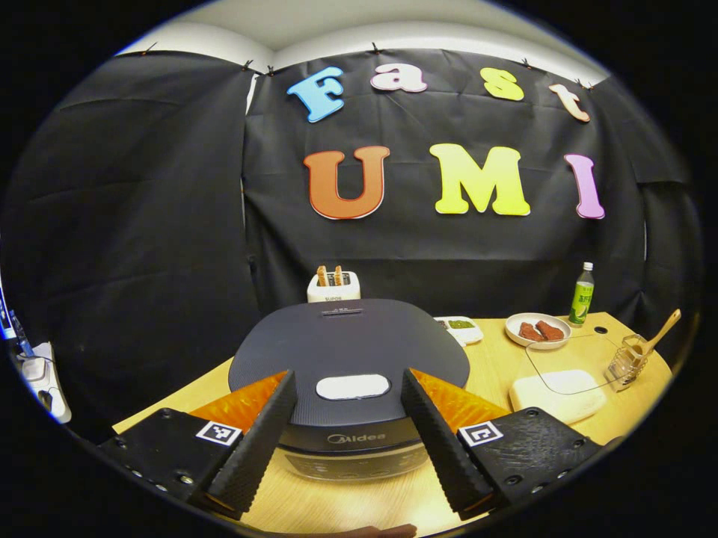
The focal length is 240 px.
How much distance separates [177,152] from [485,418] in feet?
3.21

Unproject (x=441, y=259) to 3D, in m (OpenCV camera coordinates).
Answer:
(0.272, -0.035, 0.750)

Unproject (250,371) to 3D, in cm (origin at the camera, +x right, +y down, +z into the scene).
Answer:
(-8.3, 8.9, 15.3)

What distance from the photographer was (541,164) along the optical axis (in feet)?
1.94

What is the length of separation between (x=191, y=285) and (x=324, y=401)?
30.11 inches

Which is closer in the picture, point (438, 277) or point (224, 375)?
point (224, 375)

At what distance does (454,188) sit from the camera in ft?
2.31

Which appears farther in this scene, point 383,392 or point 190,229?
point 190,229

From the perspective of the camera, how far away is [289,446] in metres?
0.12

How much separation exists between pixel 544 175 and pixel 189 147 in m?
1.27

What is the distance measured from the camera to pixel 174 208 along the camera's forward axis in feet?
1.91

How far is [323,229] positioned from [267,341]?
0.65 m

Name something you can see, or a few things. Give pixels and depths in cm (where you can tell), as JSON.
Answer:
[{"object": "green bottle", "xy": [582, 294]}, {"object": "wooden spoon", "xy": [669, 324]}, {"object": "plate", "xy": [537, 329], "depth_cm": 48.9}, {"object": "wooden table", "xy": [493, 359], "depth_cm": 41.3}, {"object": "toaster", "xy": [333, 287], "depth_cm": 52.8}, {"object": "wire chopstick holder", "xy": [627, 362]}]

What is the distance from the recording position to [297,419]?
110mm

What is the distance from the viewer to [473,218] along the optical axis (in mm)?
707

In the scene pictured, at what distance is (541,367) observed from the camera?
0.34 metres

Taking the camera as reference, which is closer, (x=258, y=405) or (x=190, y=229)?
(x=258, y=405)

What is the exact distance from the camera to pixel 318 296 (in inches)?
19.76
